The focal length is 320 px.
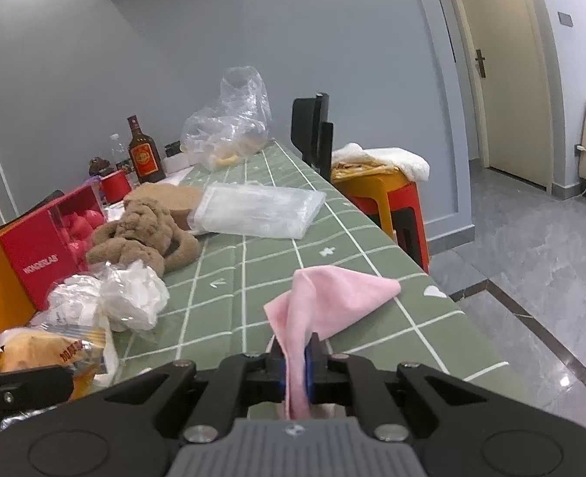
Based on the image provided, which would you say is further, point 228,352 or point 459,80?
point 459,80

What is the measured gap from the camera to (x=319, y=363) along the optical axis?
9.8 centimetres

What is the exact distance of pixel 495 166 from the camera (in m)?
2.41

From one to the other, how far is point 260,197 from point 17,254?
324 millimetres

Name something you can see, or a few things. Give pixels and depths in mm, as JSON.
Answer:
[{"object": "pink cloth", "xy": [328, 301], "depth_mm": 154}]

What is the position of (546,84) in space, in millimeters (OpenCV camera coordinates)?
(1704, -1088, 1511)

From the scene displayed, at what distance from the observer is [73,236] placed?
1.078 feet

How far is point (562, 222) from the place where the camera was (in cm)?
144.3

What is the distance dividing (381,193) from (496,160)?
6.799ft

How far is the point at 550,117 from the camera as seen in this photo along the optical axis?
1580 millimetres

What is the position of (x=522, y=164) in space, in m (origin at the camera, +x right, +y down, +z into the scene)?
(1.794, -0.621, 2.045)

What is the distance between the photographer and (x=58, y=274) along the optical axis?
1.041ft

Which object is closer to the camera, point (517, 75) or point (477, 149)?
point (517, 75)

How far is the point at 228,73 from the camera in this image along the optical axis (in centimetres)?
102.4

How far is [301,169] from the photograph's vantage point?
0.56 metres

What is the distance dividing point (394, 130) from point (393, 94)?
15.9cm

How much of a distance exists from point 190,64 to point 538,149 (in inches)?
90.71

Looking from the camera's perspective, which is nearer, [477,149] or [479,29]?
[479,29]
